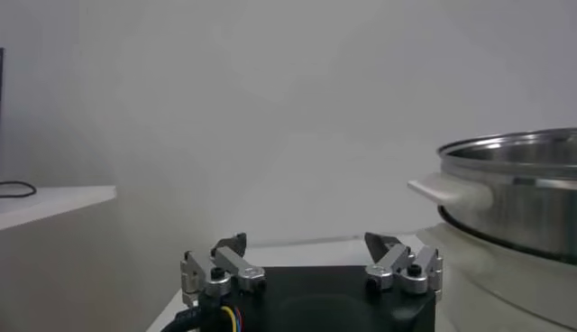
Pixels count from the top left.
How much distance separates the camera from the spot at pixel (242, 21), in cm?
That's 62.2cm.
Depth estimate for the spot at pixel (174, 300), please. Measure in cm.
About 49.2cm.
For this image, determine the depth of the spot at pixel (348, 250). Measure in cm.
About 62.7cm.
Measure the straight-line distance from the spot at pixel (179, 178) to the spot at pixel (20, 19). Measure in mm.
Approximately 490mm.
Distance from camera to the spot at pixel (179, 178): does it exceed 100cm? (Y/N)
N.
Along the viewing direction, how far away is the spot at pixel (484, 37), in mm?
Maybe 596mm.
